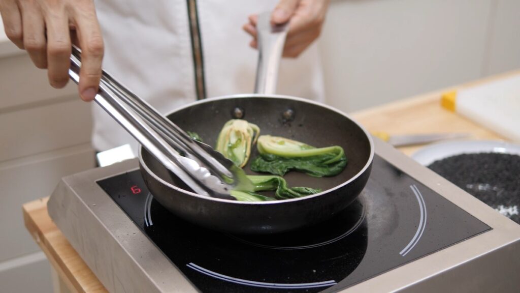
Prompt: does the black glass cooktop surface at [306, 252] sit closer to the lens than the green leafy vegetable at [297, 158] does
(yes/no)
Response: Yes.

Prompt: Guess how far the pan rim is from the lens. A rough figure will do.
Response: 31 in.

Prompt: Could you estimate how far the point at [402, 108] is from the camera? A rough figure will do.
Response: 51 in.

